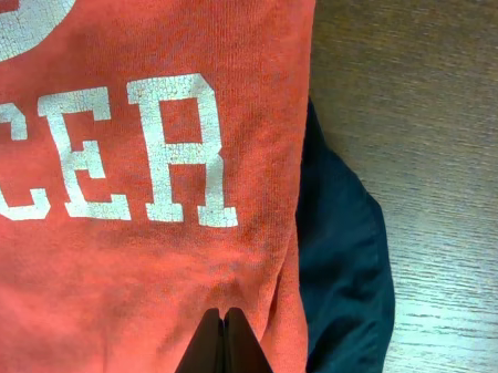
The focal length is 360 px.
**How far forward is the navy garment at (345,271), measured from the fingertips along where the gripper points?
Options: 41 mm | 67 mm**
67 mm

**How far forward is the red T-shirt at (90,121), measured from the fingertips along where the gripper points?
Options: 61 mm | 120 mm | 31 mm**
61 mm

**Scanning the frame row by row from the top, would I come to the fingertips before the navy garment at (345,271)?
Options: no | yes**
no

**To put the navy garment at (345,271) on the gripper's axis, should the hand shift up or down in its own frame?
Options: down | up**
down

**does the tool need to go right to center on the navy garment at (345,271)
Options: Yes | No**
Yes

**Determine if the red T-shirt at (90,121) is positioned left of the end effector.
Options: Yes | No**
Yes

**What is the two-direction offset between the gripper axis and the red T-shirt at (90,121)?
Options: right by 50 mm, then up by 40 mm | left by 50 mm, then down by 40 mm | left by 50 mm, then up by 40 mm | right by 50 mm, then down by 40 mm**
left by 50 mm, then up by 40 mm

